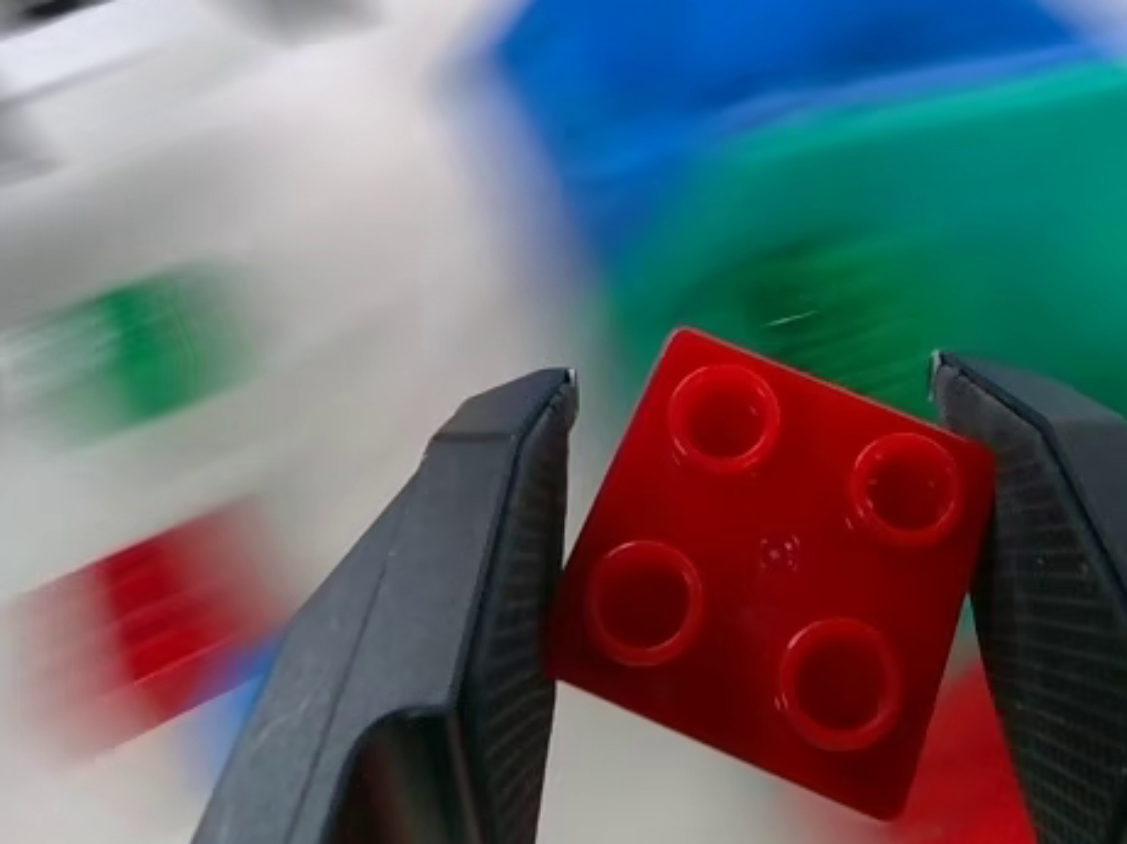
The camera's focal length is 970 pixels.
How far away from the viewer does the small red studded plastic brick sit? 0.081 metres.
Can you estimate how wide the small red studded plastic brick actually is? 0.032 metres.
